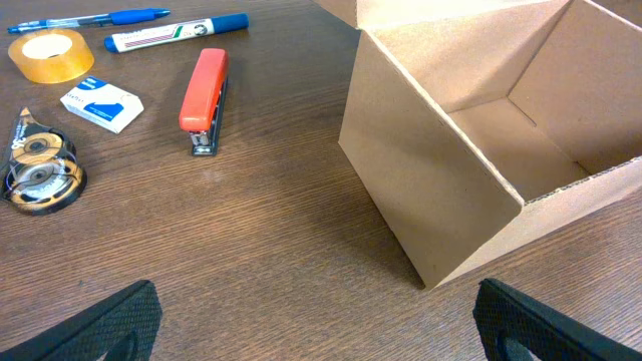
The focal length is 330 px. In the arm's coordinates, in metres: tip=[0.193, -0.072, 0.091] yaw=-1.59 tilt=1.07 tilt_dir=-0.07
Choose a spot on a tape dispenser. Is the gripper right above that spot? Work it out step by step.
Tape dispenser: at (43, 174)
Going straight down, the gripper lands at: (302, 349)
Offset right in the image ≈ -0.175 m
Offset up in the image ≈ 0.097 m
Image right, in the arm's axes = (cos(yaw), sin(yaw)) = (cos(-1.59), sin(-1.59)) = (-0.019, -1.000)
Image up, in the arm's axes = (-sin(yaw), cos(yaw)) = (1.000, -0.019)
Move = offset right · image right + offset up · image up = -0.175 · (-0.019, -1.000) + 0.097 · (1.000, -0.019) = (0.100, 0.173) m
Goal = tip + move = (0.193, -0.072) + (0.100, 0.173) = (0.293, 0.101) m
Length of the move = √(0.100² + 0.173²) = 0.200 m
Lined up (within 0.02 m)? 0.200 ≥ 0.02, so no
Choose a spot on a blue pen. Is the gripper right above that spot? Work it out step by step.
Blue pen: at (130, 16)
Going straight down, the gripper lands at: (302, 349)
Offset right in the image ≈ -0.189 m
Offset up in the image ≈ 0.299 m
Image right, in the arm's axes = (cos(yaw), sin(yaw)) = (cos(-1.59), sin(-1.59)) = (-0.019, -1.000)
Image up, in the arm's axes = (-sin(yaw), cos(yaw)) = (1.000, -0.019)
Move = offset right · image right + offset up · image up = -0.189 · (-0.019, -1.000) + 0.299 · (1.000, -0.019) = (0.303, 0.183) m
Goal = tip + move = (0.193, -0.072) + (0.303, 0.183) = (0.496, 0.111) m
Length of the move = √(0.303² + 0.183²) = 0.354 m
Lined up (within 0.02 m)? 0.354 ≥ 0.02, so no
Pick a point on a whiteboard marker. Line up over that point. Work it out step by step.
Whiteboard marker: at (125, 41)
Going straight down, the gripper lands at: (302, 349)
Offset right in the image ≈ -0.176 m
Offset up in the image ≈ 0.251 m
Image right, in the arm's axes = (cos(yaw), sin(yaw)) = (cos(-1.59), sin(-1.59)) = (-0.019, -1.000)
Image up, in the arm's axes = (-sin(yaw), cos(yaw)) = (1.000, -0.019)
Move = offset right · image right + offset up · image up = -0.176 · (-0.019, -1.000) + 0.251 · (1.000, -0.019) = (0.254, 0.171) m
Goal = tip + move = (0.193, -0.072) + (0.254, 0.171) = (0.447, 0.099) m
Length of the move = √(0.254² + 0.171²) = 0.306 m
Lined up to begin with (within 0.02 m)? 0.306 ≥ 0.02, so no
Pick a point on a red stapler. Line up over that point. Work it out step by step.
Red stapler: at (202, 110)
Going straight down, the gripper lands at: (302, 349)
Offset right in the image ≈ -0.076 m
Offset up in the image ≈ 0.139 m
Image right, in the arm's axes = (cos(yaw), sin(yaw)) = (cos(-1.59), sin(-1.59)) = (-0.019, -1.000)
Image up, in the arm's axes = (-sin(yaw), cos(yaw)) = (1.000, -0.019)
Move = offset right · image right + offset up · image up = -0.076 · (-0.019, -1.000) + 0.139 · (1.000, -0.019) = (0.140, 0.073) m
Goal = tip + move = (0.193, -0.072) + (0.140, 0.073) = (0.333, 0.001) m
Length of the move = √(0.140² + 0.073²) = 0.158 m
Lined up to begin with (within 0.02 m)? 0.158 ≥ 0.02, so no
